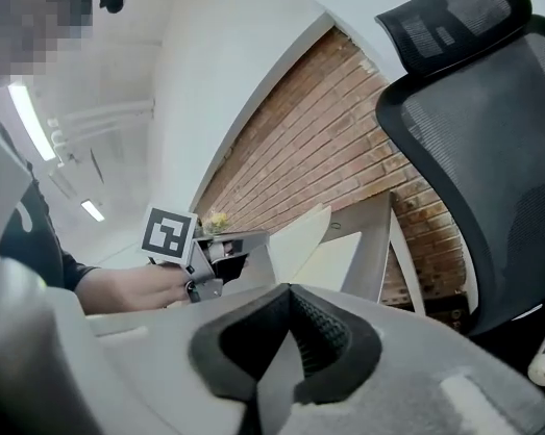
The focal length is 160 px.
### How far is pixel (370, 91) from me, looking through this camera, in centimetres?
41.0cm.

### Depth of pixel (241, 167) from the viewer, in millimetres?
1045mm.

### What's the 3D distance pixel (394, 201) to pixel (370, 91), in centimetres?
44.0cm.

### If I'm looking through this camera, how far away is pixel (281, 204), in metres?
0.943m.

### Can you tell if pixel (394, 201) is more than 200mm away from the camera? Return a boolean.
True

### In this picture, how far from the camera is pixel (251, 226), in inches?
49.6in.

